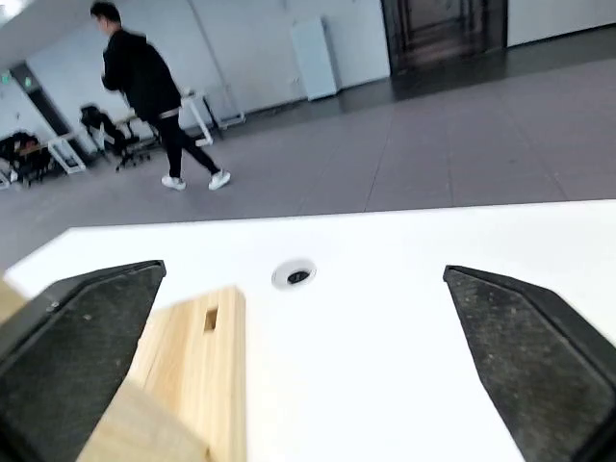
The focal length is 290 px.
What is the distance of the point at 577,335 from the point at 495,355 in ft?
0.072

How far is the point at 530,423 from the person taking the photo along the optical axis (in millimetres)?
63

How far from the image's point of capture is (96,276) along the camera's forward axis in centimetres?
6.9

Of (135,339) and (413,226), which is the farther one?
(413,226)

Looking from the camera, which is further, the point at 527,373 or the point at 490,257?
the point at 490,257

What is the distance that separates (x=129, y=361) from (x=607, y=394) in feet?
0.338

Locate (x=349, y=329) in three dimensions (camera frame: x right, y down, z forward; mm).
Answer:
(41, 78, 281)

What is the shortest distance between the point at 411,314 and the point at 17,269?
2.646ft

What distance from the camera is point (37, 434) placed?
0.050m

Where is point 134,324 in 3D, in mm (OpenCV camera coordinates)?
(-48, 21, 81)

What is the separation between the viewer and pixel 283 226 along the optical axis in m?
0.467

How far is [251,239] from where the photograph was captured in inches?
18.23

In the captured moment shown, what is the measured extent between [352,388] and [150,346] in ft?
0.681

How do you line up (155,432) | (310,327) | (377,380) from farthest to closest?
(310,327) > (377,380) > (155,432)

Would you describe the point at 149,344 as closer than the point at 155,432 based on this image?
No

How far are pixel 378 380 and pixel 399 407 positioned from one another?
0.98 inches

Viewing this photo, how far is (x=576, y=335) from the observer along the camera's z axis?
0.054m

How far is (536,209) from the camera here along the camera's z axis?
1.127 feet

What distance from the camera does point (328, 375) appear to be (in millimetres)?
249

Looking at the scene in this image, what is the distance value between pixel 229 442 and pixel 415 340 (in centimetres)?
16.6

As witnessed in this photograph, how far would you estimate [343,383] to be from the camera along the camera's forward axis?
240mm

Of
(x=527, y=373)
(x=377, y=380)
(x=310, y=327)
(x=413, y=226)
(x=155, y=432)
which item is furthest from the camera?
(x=413, y=226)

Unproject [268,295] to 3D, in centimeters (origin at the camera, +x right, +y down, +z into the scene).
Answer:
(-4.6, 5.5, 34.9)
